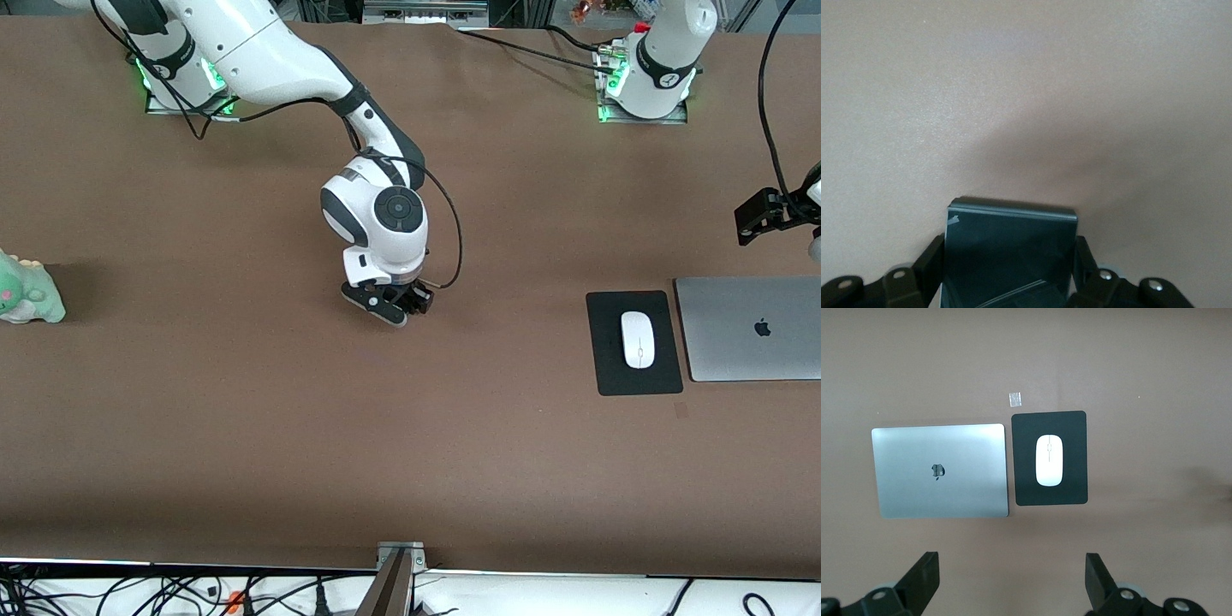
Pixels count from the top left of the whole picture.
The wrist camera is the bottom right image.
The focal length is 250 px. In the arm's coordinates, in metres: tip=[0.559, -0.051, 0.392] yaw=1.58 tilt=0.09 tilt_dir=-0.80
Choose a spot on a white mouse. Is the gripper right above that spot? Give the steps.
White mouse: at (1048, 460)
Spot straight below the gripper: (1035, 465)
Offset right in the image ≈ 0.029 m
Offset up in the image ≈ 0.012 m
Image right, in the arm's axes = (cos(yaw), sin(yaw)) = (cos(1.58), sin(1.58)) = (-0.009, 1.000)
Image up, in the arm's axes = (-sin(yaw), cos(yaw)) = (-1.000, -0.009)
Move = offset right × image right + offset up × image up = 0.029 × (-0.009, 1.000) + 0.012 × (-1.000, -0.009) = (-0.012, 0.029) m
Goal = tip + move = (0.559, -0.051) + (-0.012, 0.029) = (0.547, -0.022) m
Length of the move = √((-0.012)² + 0.029²) = 0.031 m
Lined up (within 0.02 m)? 0.031 ≥ 0.02, so no
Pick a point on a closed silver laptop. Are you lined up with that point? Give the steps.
Closed silver laptop: at (940, 471)
Spot straight below the gripper: (1035, 465)
Offset right in the image ≈ -0.216 m
Offset up in the image ≈ -0.009 m
Image right, in the arm's axes = (cos(yaw), sin(yaw)) = (cos(1.58), sin(1.58)) = (-0.009, 1.000)
Image up, in the arm's axes = (-sin(yaw), cos(yaw)) = (-1.000, -0.009)
Move = offset right × image right + offset up × image up = -0.216 × (-0.009, 1.000) + (-0.009) × (-1.000, -0.009) = (0.011, -0.216) m
Goal = tip + move = (0.559, -0.051) + (0.011, -0.216) = (0.570, -0.267) m
Length of the move = √(0.011² + (-0.216)²) = 0.216 m
Lined up (within 0.02 m)? 0.216 ≥ 0.02, so no
